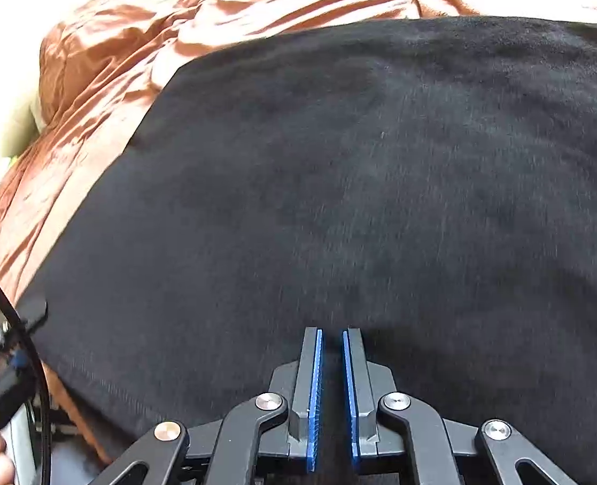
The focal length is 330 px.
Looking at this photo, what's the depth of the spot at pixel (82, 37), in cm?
About 50.1 cm from the camera.
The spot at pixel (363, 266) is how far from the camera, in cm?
The camera is 12.7 cm from the spot at pixel (363, 266).
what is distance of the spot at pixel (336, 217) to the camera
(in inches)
I'd say 5.5 in.
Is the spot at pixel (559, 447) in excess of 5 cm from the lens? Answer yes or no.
Yes
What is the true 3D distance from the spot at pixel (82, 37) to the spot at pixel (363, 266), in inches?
Close to 30.1 in.
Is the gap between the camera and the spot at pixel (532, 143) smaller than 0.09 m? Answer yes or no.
No
